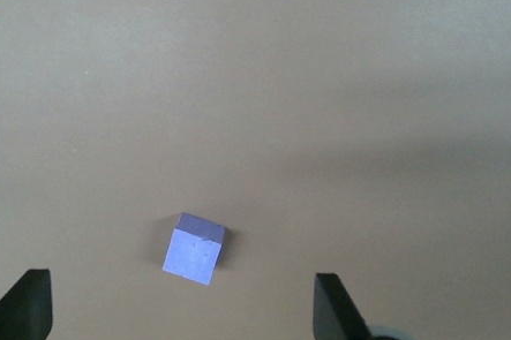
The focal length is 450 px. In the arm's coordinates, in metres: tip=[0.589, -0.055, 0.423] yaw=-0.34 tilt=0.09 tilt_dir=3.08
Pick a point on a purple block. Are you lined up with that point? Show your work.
Purple block: pixel (196, 243)
Where the gripper would land: (230, 138)
Gap right in the picture ~ -0.041 m
Gap up in the picture ~ -0.123 m
Picture right, in the arm's axes = (cos(yaw), sin(yaw)) = (cos(-0.34), sin(-0.34)) = (0.943, -0.333)
Picture up, in the arm's axes = (-sin(yaw), cos(yaw)) = (0.333, 0.943)
Move = gap right * picture right + gap up * picture up = -0.041 * (0.943, -0.333) + (-0.123) * (0.333, 0.943) = (-0.080, -0.102) m
New position = tip + move = (0.589, -0.055) + (-0.080, -0.102) = (0.509, -0.157) m
Length of the move = sqrt((-0.080)**2 + (-0.102)**2) = 0.130 m
Lined up (within 0.02 m)? 0.130 >= 0.02, so no
